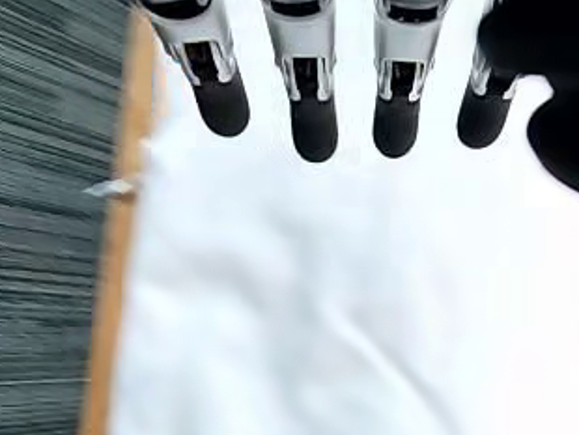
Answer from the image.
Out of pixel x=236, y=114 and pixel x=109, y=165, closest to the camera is pixel x=236, y=114.
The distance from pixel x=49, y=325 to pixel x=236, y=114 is 65.4 centimetres.
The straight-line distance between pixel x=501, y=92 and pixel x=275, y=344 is 21.3 centimetres.
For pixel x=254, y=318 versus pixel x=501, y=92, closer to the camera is pixel x=501, y=92.
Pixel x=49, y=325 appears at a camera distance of 75.2 centimetres.
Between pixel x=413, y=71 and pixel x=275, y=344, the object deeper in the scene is pixel x=275, y=344.
